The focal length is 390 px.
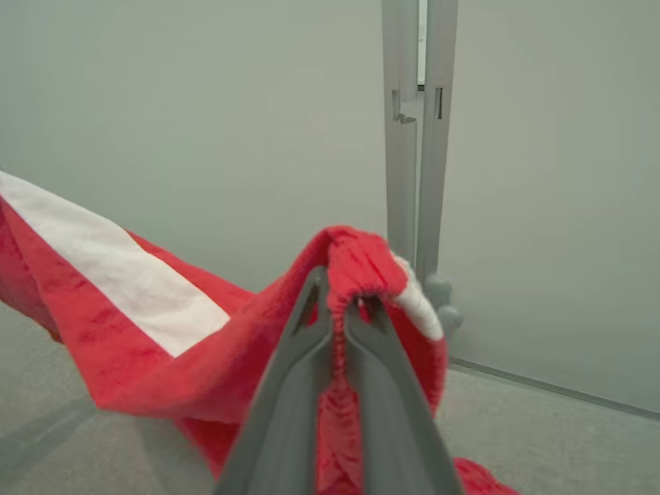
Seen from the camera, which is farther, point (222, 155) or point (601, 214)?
point (222, 155)

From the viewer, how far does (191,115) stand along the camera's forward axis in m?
0.542

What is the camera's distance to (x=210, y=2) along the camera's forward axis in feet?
1.457

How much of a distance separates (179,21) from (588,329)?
2.074 ft

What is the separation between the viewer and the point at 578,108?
0.360m

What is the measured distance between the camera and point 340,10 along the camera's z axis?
398 mm

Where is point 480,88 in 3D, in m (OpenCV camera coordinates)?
(0.149, -0.157, 0.387)

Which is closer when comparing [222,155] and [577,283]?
[577,283]

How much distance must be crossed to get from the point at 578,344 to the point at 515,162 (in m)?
0.263

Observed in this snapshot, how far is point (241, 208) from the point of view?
600 mm

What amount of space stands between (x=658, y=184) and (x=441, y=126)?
211mm

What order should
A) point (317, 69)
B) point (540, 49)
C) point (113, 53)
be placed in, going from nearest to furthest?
1. point (540, 49)
2. point (317, 69)
3. point (113, 53)

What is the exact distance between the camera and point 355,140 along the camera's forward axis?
0.474 metres

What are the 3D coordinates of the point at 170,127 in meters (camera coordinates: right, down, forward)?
(-0.235, -0.176, 0.569)

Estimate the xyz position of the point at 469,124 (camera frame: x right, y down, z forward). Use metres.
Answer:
(0.146, -0.128, 0.409)

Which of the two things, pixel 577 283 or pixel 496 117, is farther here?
pixel 577 283

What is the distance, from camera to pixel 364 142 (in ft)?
1.546

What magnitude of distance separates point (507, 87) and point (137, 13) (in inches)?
17.99

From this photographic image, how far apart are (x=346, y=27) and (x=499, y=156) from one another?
0.689 feet

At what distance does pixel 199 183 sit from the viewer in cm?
60.5

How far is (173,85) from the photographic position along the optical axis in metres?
0.527

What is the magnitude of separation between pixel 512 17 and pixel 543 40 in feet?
0.111

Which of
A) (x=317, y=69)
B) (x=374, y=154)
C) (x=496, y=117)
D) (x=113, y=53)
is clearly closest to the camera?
(x=496, y=117)
